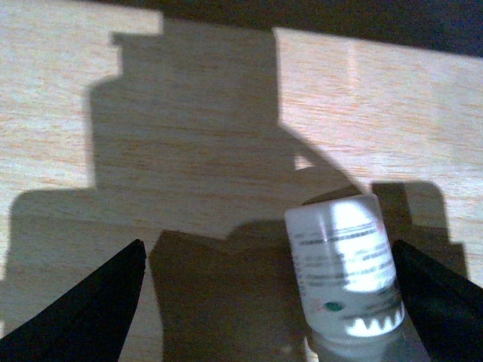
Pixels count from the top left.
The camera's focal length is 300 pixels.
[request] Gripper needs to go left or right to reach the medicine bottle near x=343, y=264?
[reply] right
